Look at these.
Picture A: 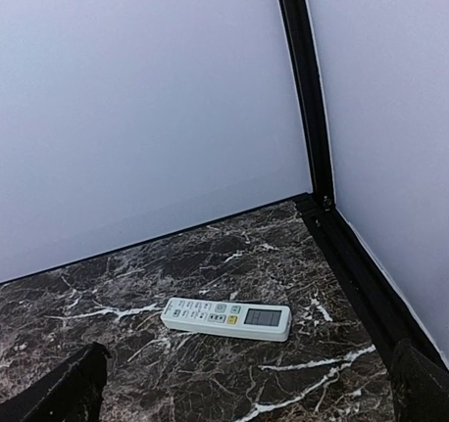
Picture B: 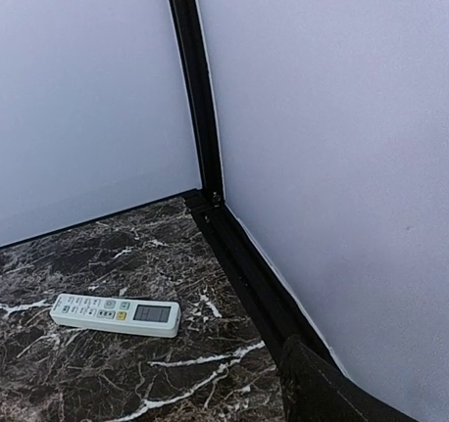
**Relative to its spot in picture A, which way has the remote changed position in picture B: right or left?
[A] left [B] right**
A

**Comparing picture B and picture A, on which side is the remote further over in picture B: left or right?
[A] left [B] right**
A

